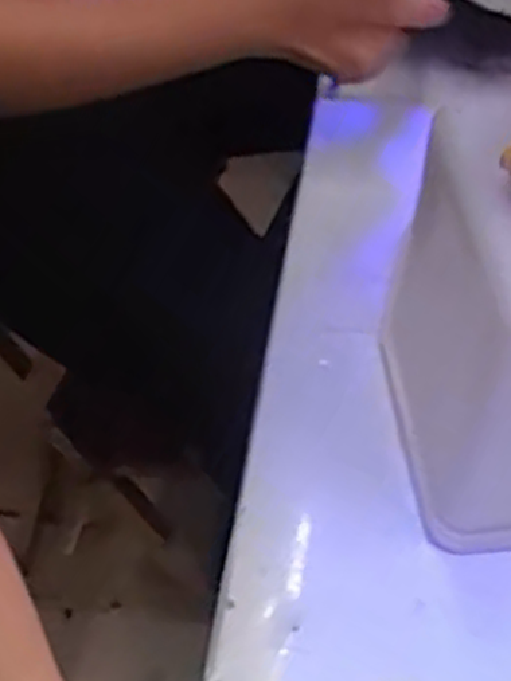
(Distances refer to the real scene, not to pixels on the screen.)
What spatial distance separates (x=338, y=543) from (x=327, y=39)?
0.32 meters

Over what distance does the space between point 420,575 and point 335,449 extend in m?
0.09

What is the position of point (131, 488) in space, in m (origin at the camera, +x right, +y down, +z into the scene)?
(-0.144, 0.171, 1.190)

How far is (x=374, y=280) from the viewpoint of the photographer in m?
0.69

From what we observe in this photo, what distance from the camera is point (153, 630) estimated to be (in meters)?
1.15

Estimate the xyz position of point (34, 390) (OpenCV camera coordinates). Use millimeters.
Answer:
(-225, 52, 1060)

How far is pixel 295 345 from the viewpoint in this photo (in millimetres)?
624

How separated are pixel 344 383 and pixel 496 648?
0.18 m

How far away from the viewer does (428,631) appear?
0.48 meters

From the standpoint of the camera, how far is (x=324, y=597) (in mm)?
494

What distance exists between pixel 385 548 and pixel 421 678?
7.4 centimetres

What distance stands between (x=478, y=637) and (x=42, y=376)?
66.0 cm

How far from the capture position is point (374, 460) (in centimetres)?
55.2

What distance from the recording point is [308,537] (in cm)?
52.5

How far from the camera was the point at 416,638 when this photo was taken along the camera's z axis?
0.48 m

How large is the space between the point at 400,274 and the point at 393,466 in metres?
0.11

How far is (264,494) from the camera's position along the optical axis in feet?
1.81

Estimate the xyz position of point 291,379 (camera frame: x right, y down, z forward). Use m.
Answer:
(0.021, 0.023, 0.602)
